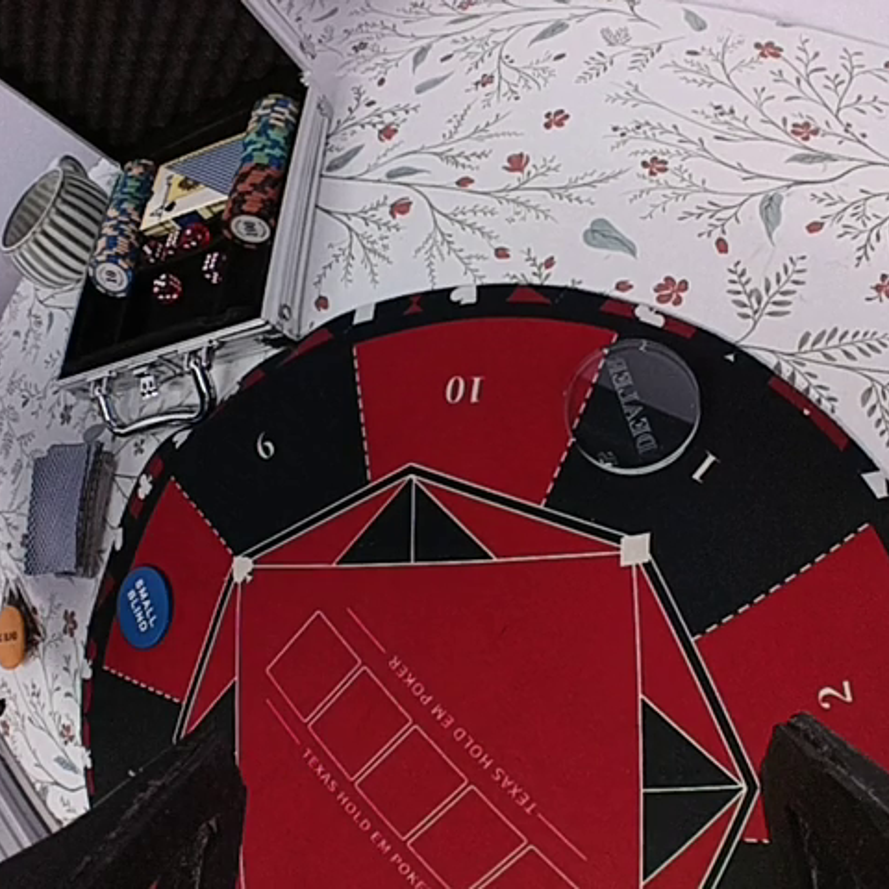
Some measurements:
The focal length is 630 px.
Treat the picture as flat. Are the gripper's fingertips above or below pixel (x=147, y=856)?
The gripper's fingertips appear above pixel (x=147, y=856) in the picture.
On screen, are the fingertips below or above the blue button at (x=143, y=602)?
The fingertips appear below the blue button at (x=143, y=602) in the shot.
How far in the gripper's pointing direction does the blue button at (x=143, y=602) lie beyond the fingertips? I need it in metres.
Around 0.193 metres to go.
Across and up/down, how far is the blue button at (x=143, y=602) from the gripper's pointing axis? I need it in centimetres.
It's 20.7 centimetres left and 13.9 centimetres down in the gripper's frame.
